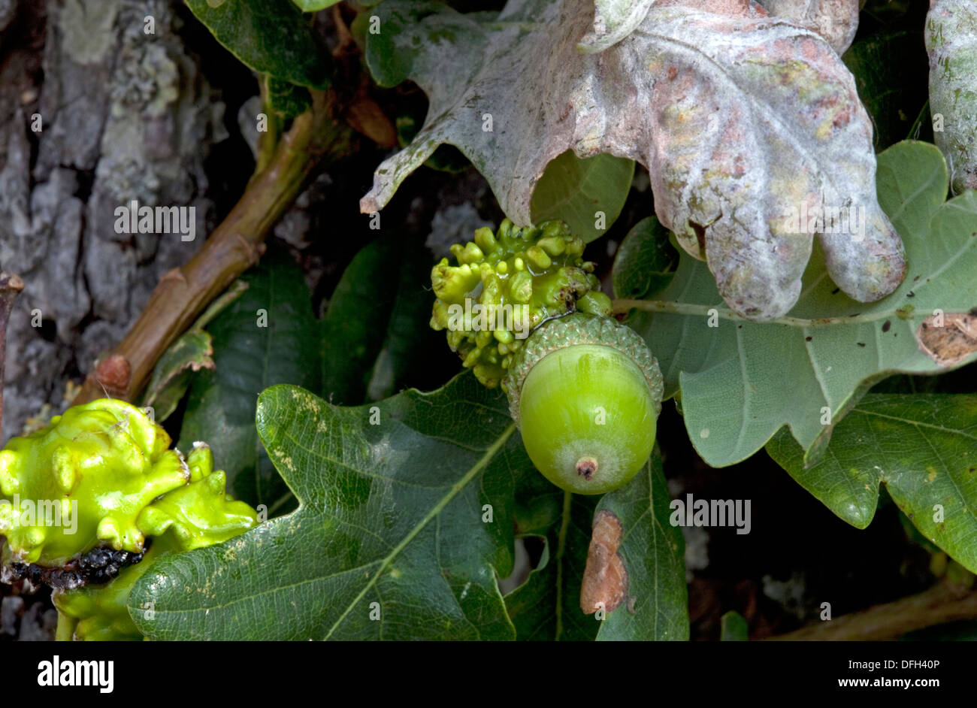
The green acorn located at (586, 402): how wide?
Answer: About 1.7 centimeters, judging by the image.
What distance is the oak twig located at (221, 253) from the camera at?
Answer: Close to 18.8 centimeters.
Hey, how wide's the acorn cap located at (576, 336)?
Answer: Close to 1.6 centimeters.
